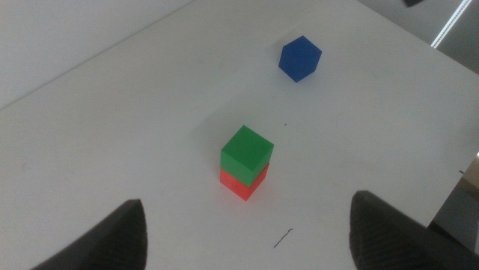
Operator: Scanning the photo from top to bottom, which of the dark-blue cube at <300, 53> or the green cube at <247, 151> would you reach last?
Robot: the green cube
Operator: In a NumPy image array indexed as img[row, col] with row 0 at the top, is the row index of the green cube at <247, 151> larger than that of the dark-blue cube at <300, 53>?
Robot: yes
